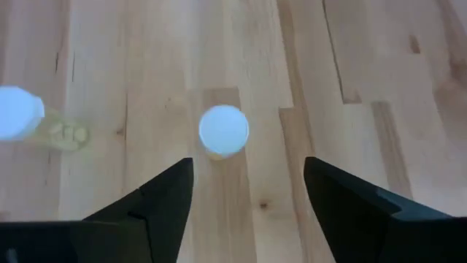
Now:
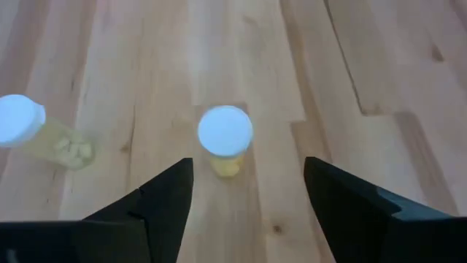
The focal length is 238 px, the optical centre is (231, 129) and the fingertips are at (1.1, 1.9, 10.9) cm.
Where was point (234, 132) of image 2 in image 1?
[233, 132]
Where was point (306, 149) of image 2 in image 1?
[291, 135]
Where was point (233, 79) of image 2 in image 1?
[225, 62]
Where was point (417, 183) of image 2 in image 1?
[383, 169]
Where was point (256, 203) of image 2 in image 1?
[245, 183]
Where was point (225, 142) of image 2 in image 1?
[224, 141]
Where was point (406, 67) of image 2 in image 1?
[386, 57]
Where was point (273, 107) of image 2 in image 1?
[264, 92]
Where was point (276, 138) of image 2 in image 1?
[265, 124]
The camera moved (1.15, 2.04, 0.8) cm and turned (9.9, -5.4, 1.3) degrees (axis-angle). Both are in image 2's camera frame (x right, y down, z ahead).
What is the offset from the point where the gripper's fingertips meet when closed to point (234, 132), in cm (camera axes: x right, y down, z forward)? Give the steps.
Same point in image 1: (233, 132)
Lens distortion: small
Corrected for the turn = (233, 132) rotated by (-9.9, 5.4, -1.3) degrees = (256, 173)
Parallax in y = 173 - 132 = 41 px
Pixels from centre = 173 - 129 = 44 px
Depth = (focal length × move down - pixels from centre × move ahead) / parallax = (238 × 2.04 - 44 × 0.8) / 41 = (485.52 - 35.2) / 41 = 450.32 / 41 = 11.0 cm
Right of the camera = (x - centre x) × depth / focal length = (234 - 231) × 11.0 / 238 = 0.1 cm
Down from the camera = (y - centre y) × depth / focal length = (132 - 129) × 11.0 / 238 = 0.1 cm
Offset = (right, down, depth) - fingertips = (0.1, 0.1, 11.0) - (1.1, 1.9, 10.9) = (-1.0, -1.8, 0.1) cm
Between the fingers? maybe
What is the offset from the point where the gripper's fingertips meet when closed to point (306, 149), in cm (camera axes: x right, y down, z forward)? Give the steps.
Same point in image 1: (291, 135)
Lens distortion: small
Corrected for the turn = (291, 135) rotated by (-9.9, 5.4, -1.3) degrees = (318, 176)
Parallax in y = 176 - 149 = 27 px
Pixels from centre = 176 - 129 = 47 px
Depth = (focal length × move down - pixels from centre × move ahead) / parallax = (238 × 2.04 - 47 × 0.8) / 27 = (485.52 - 37.6) / 27 = 447.92 / 27 = 16.6 cm
Right of the camera = (x - centre x) × depth / focal length = (306 - 231) × 16.6 / 238 = 5.2 cm
Down from the camera = (y - centre y) × depth / focal length = (149 - 129) × 16.6 / 238 = 1.4 cm
Offset = (right, down, depth) - fingertips = (5.2, 1.4, 16.6) - (1.1, 1.9, 10.9) = (4.1, -0.5, 5.7) cm
Between the fingers? no
